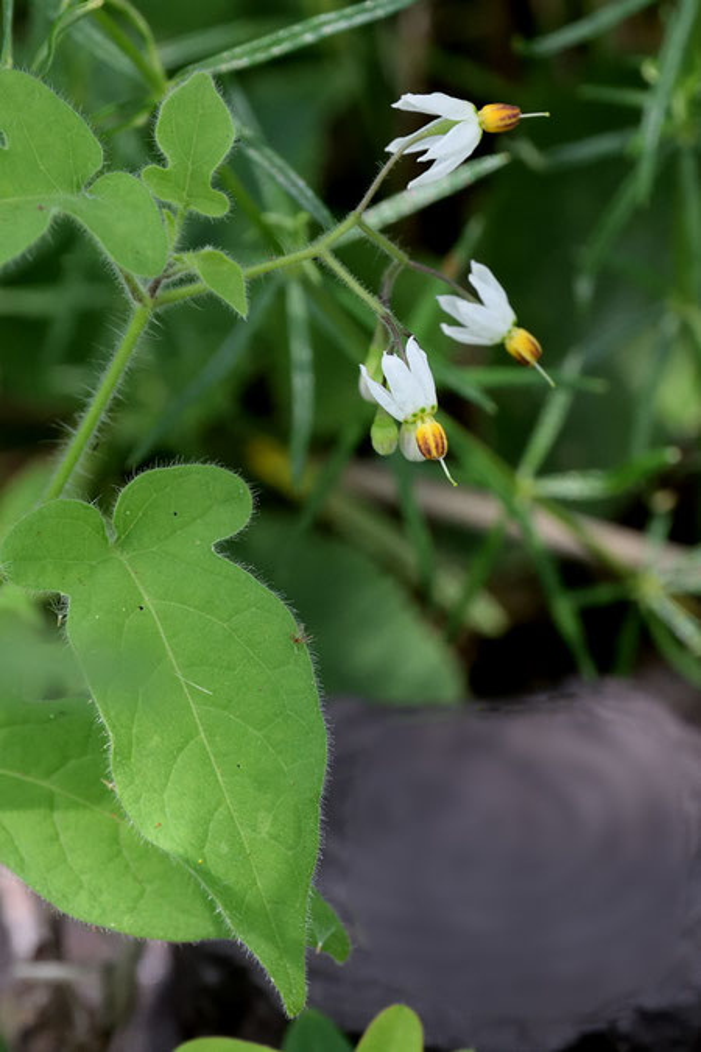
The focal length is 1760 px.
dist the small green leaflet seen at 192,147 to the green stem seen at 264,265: 1.7cm.
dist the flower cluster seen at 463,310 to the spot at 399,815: 11.9cm.
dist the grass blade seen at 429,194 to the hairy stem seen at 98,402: 8.5cm.
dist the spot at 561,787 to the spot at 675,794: 2.2cm.
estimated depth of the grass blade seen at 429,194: 28.6cm.
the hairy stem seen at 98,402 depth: 22.4cm.
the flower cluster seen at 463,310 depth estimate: 24.2cm.
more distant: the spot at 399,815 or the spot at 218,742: The spot at 399,815.
